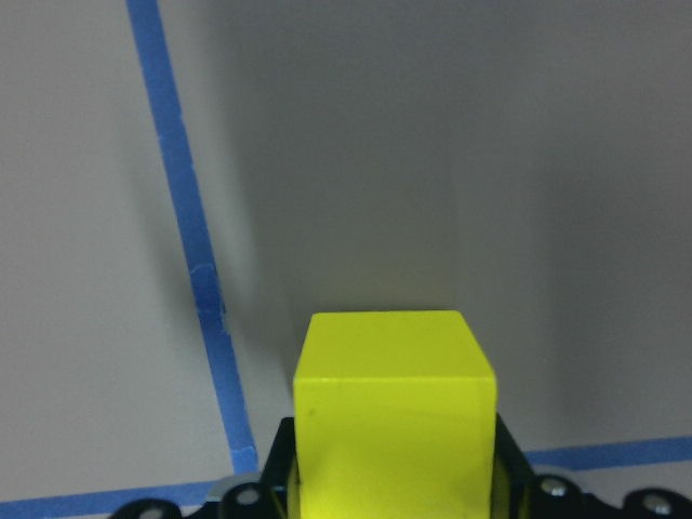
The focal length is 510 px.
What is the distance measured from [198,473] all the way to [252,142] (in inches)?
5.23

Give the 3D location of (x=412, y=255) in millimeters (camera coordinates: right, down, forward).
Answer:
(20, -1, 175)

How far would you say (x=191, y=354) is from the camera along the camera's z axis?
0.19 m

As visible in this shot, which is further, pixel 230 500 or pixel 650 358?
pixel 650 358

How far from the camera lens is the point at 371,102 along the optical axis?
162 mm

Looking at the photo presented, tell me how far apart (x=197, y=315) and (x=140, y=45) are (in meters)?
0.09

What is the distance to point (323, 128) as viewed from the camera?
165 millimetres

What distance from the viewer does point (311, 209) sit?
0.17m

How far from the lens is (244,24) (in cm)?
15.8

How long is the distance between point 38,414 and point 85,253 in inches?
2.81

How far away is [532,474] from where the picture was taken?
0.394ft

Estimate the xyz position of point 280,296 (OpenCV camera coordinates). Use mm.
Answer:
(-27, 14, 182)

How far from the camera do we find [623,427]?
18.9 centimetres

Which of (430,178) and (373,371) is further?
(430,178)

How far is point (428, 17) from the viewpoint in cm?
15.5

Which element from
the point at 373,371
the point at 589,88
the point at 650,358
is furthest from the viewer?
the point at 650,358

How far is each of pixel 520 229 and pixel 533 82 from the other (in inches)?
1.86

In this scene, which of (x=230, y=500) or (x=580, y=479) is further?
(x=580, y=479)

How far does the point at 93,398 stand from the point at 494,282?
15.8 cm

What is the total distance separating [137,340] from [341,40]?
0.13 metres

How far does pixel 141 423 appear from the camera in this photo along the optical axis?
0.20m

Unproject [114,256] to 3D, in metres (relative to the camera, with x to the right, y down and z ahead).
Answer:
(-0.086, -0.001, 0.181)

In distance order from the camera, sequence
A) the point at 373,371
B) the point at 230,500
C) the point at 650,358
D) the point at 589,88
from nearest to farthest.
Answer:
the point at 230,500 → the point at 373,371 → the point at 589,88 → the point at 650,358
